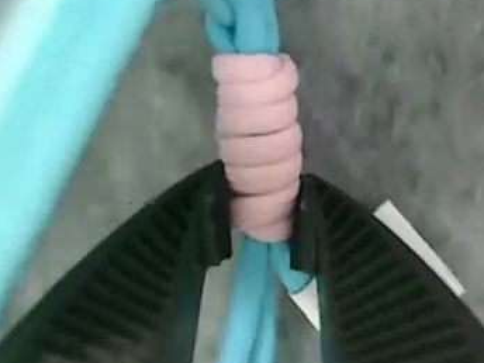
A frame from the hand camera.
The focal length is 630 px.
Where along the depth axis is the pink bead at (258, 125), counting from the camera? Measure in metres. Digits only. 0.119
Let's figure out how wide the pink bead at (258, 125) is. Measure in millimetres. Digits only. 16
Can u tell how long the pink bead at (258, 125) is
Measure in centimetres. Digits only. 3.6
